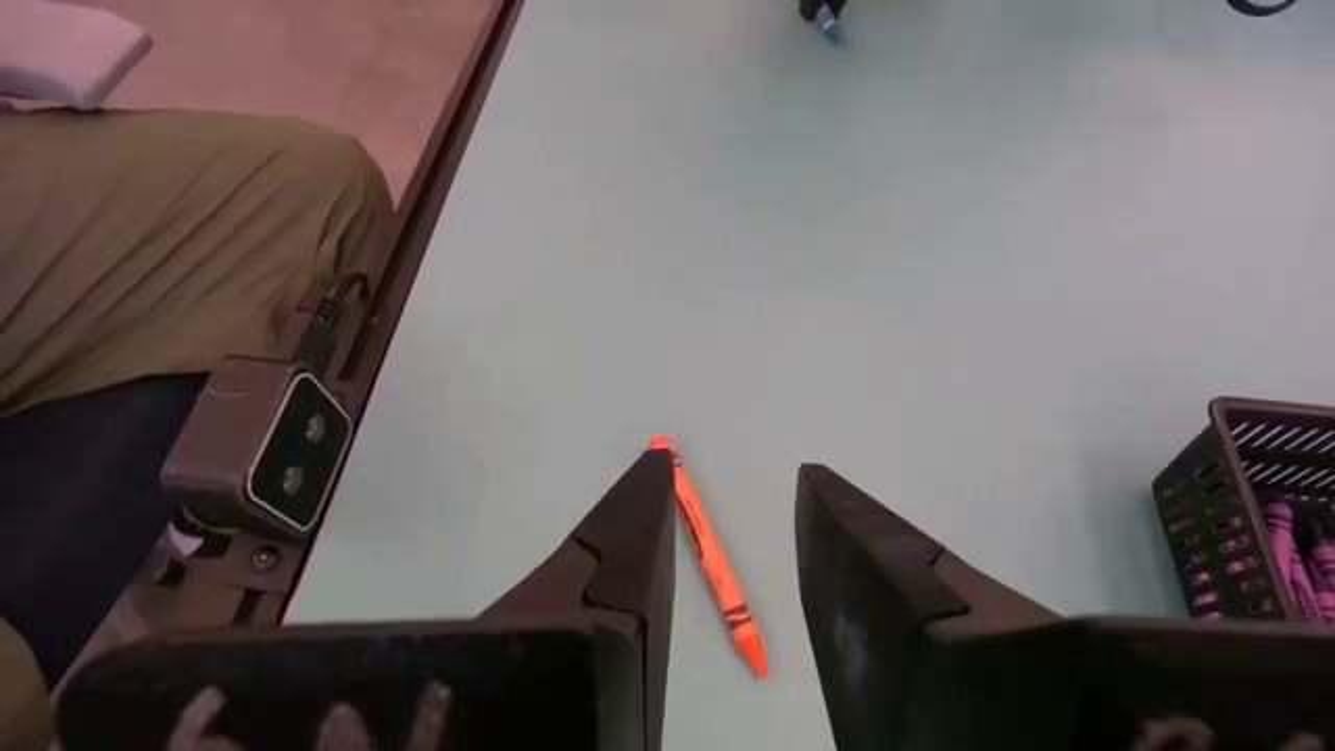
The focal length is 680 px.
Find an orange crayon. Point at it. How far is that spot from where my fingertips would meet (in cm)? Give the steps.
Where the fingertips would meet: pixel (743, 492), depth: about 10.9 cm
Orange crayon: pixel (710, 562), depth: about 23.6 cm
Ahead = object depth - fingertip depth = 23.6 - 10.9 = 12.7 cm
Right of the fingertips: about 0.1 cm
Down from the fingertips: about 4.6 cm
Straight-line distance = sqrt(ahead^2 + right^2 + down^2) = sqrt(12.7^2 + 0.1^2 + 4.6^2) = 13.5 cm
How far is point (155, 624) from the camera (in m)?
0.213
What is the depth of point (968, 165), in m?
0.355
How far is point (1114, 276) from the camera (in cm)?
32.8
